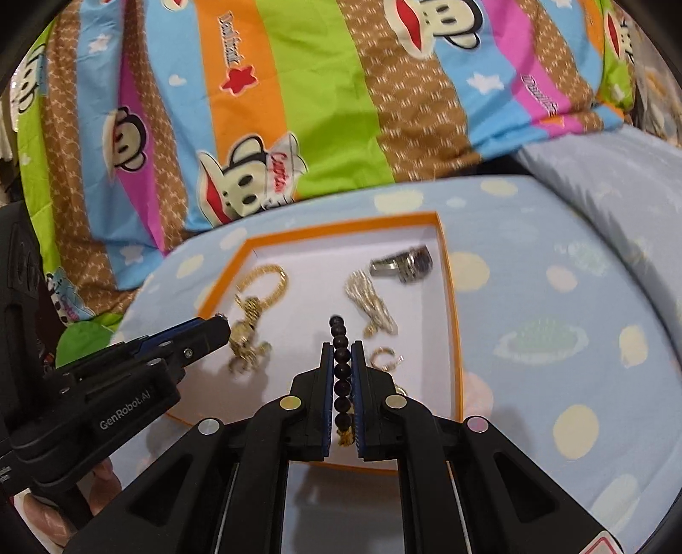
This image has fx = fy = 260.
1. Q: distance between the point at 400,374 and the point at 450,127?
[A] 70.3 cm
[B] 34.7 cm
[B]
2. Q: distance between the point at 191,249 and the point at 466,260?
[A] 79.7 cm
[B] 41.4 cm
[B]
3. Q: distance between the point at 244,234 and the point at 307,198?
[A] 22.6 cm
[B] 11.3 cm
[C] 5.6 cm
[B]
